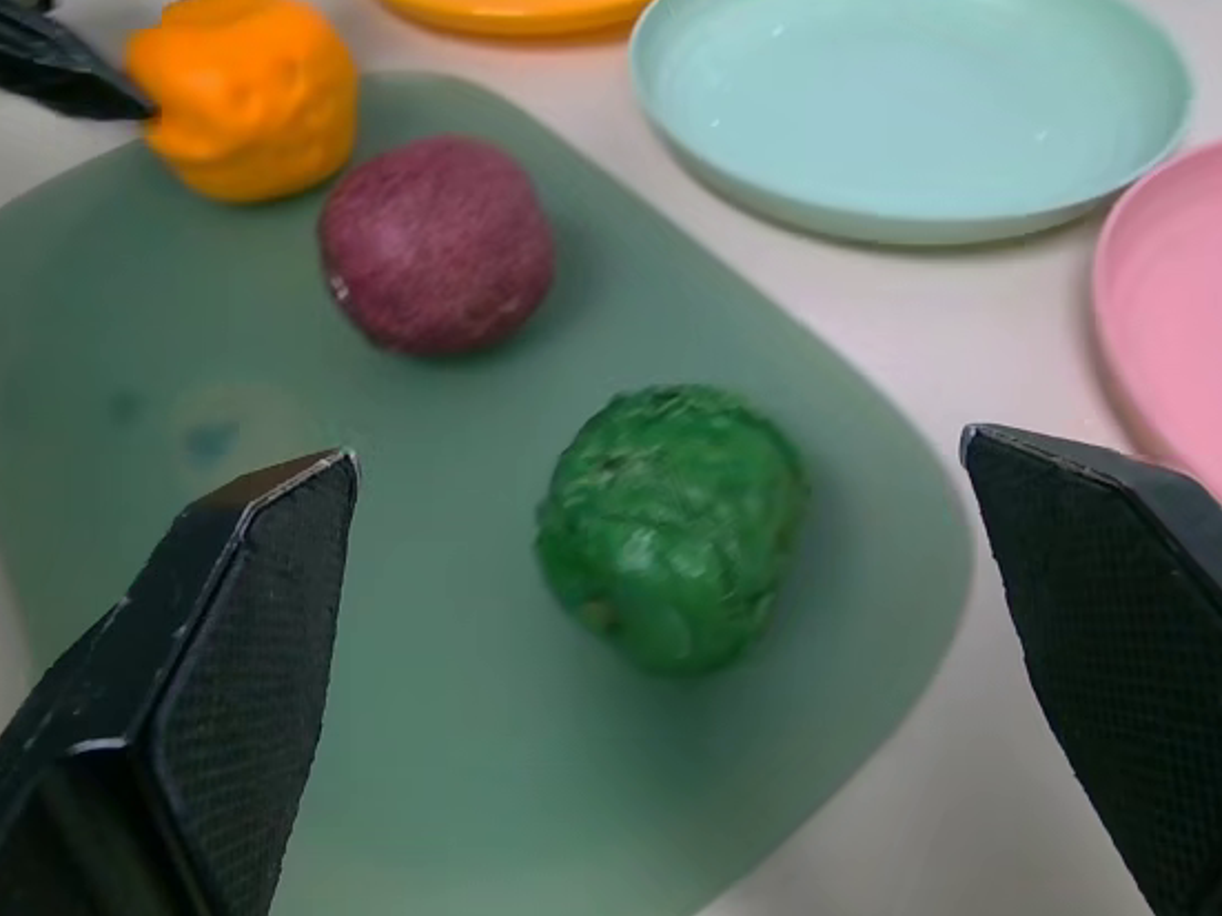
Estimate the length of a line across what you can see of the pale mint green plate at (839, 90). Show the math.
True size ~ 18.5 cm
Opposite edges: (639, 90), (1189, 90)
Apparent size = 1189 - 639 = 550 px
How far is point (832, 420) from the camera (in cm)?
23.0
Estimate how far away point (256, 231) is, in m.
0.286
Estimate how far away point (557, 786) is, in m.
0.173
